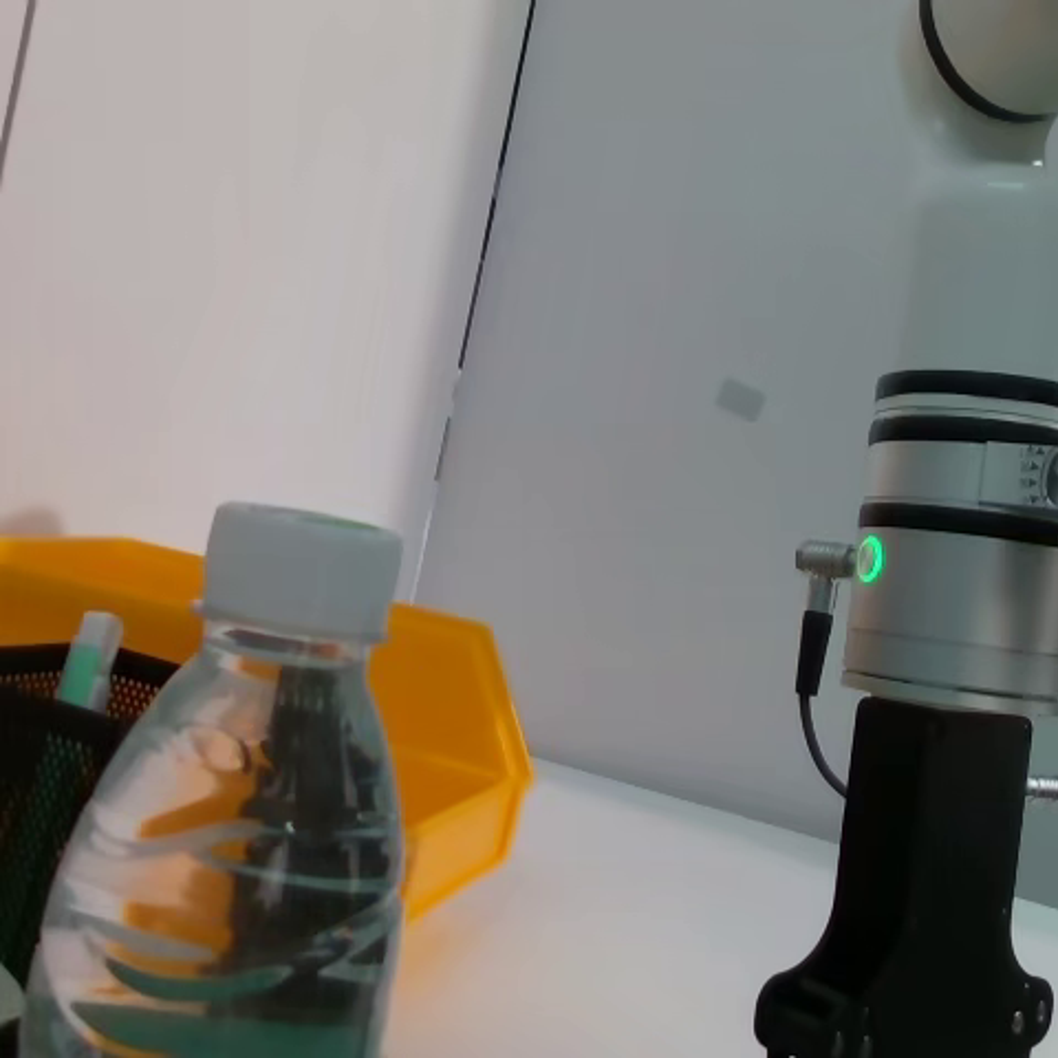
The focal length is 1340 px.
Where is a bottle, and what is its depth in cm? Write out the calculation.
Location: (243, 814)
Edges: (102, 775), (399, 817)
Size in pixels = √((399 - 102)² + (817 - 775)²) = 300 px
Physical size ≈ 4.9 cm
Depth = focal length × physical size / size in pixels = 1340 × 4.9 / 300 = 21.9 cm
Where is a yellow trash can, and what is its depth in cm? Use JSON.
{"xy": [468, 710], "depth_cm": 57.6}
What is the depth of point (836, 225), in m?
0.884
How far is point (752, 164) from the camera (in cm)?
89.9
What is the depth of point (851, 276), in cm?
88.1
